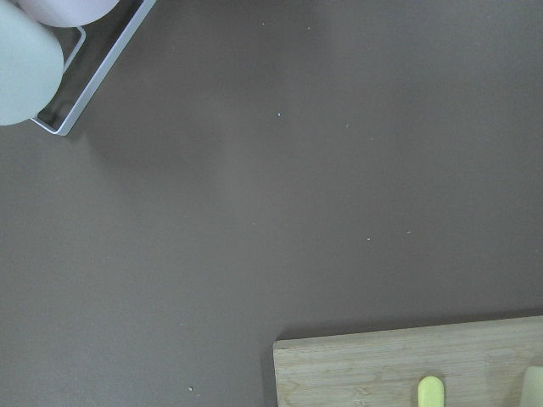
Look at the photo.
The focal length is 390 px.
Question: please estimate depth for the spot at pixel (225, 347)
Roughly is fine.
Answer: roughly 0.35 m

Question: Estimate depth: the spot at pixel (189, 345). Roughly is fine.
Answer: roughly 0.35 m

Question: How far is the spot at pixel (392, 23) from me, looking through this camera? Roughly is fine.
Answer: roughly 0.34 m

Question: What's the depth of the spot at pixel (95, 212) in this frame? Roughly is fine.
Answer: roughly 0.35 m

